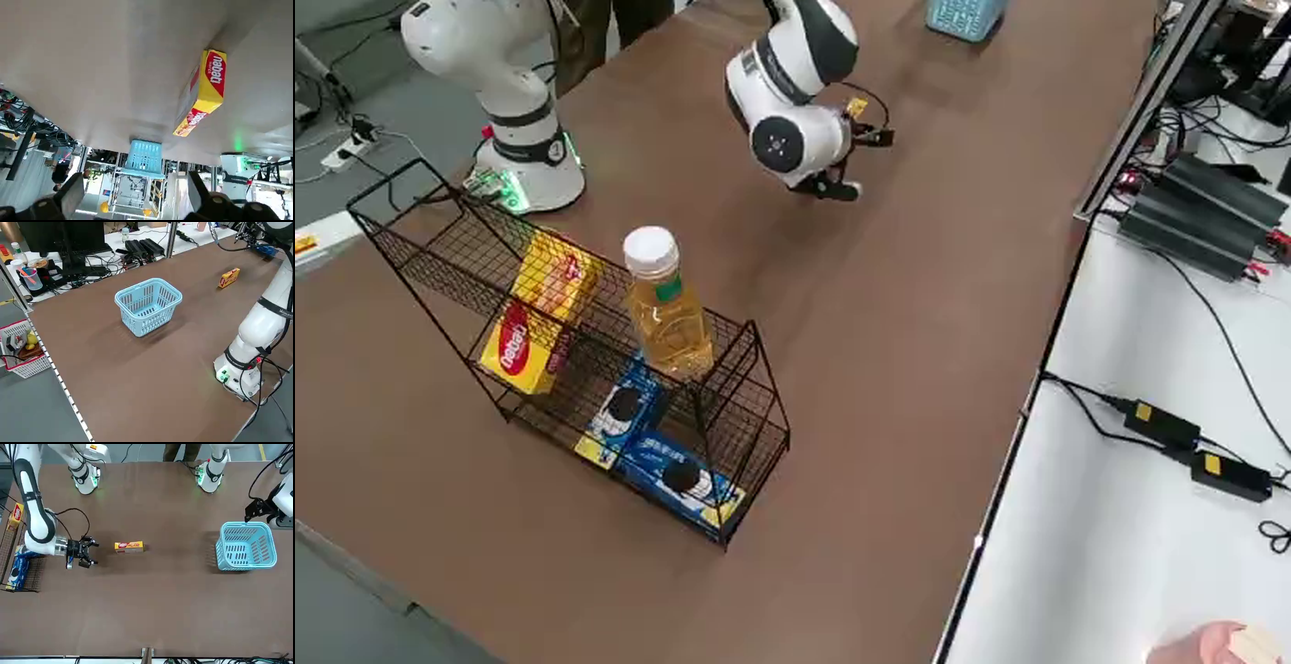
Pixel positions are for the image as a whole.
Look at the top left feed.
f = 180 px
How far across, left or right, is the box seen at (201, 94) from the jaws, in metres? Just the number. Positive means left.
-0.085
Along the approach axis only, how far from the fingertips to the box seen at (201, 94), in metres? Just the number.
0.103
In camera terms, does the TCP go up or down to point at the box seen at (201, 94)?
up
